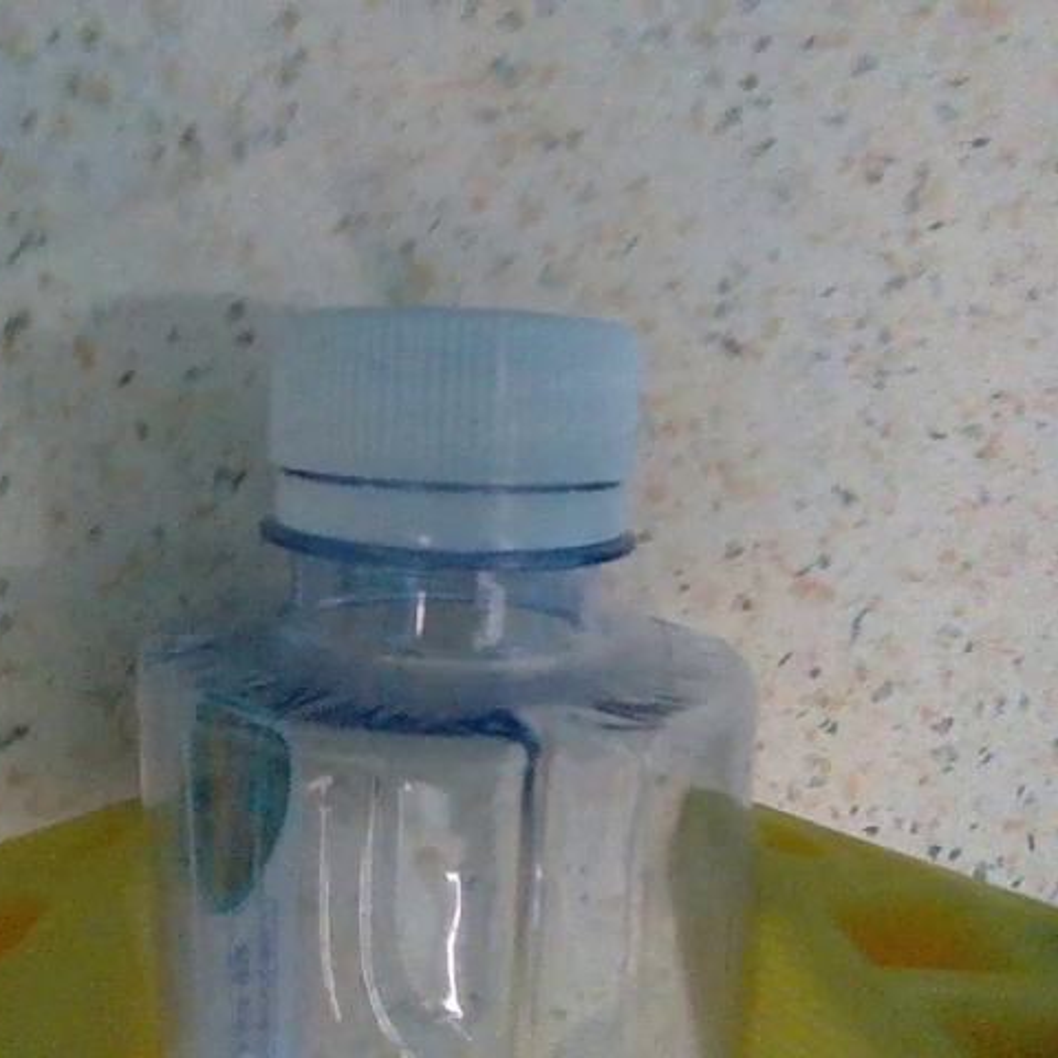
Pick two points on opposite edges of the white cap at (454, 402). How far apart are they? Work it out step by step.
True span ≈ 2.4 cm
Endpoints: (454, 309), (454, 552)
Span in pixels = 552 − 309 = 243 px
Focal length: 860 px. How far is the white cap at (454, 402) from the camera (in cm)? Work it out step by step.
Depth = focal length × true span ÷ span in pixels = 860 × 2.4 ÷ 243 = 8.5 cm
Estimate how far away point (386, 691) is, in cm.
8.4
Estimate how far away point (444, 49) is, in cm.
10.1
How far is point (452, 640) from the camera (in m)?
0.090
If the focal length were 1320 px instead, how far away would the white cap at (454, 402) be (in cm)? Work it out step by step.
Depth = focal length × true span ÷ span in pixels = 1320 × 2.4 ÷ 243 = 13.0 cm
